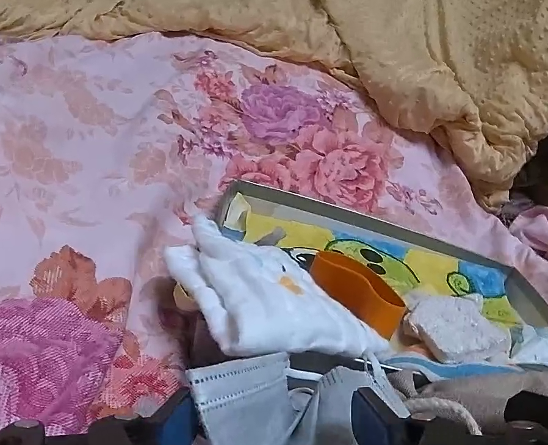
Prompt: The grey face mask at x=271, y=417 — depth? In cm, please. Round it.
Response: 16 centimeters

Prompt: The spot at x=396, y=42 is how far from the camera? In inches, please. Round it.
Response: 30 inches

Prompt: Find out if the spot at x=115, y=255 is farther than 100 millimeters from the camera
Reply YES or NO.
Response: YES

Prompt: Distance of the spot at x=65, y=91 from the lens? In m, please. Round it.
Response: 0.43 meters

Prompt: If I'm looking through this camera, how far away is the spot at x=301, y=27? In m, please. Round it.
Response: 0.69 meters

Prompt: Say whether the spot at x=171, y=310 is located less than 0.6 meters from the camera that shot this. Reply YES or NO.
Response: YES

